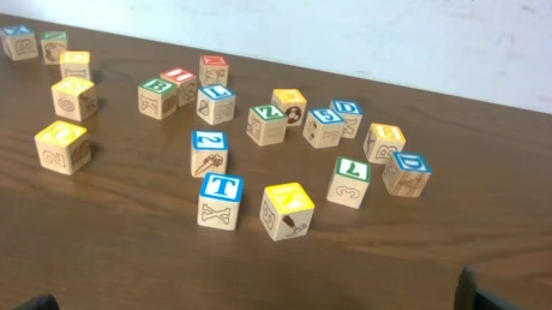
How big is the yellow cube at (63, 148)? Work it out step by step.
Real size ≈ 4.5 cm
Opposite edges: (57, 121), (69, 174)
Size in pixels = √((69 - 57)² + (174 - 121)²) = 54 px
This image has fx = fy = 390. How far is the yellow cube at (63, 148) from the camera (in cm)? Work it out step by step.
Distance = focal length × real size / size in pixels = 390 × 4.5 / 54 = 32.5 cm
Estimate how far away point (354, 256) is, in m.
0.29
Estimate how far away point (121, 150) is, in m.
0.36
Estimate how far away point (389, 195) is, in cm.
35.9
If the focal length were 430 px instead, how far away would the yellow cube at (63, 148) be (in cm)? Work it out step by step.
Distance = focal length × real size / size in pixels = 430 × 4.5 / 54 = 35.8 cm
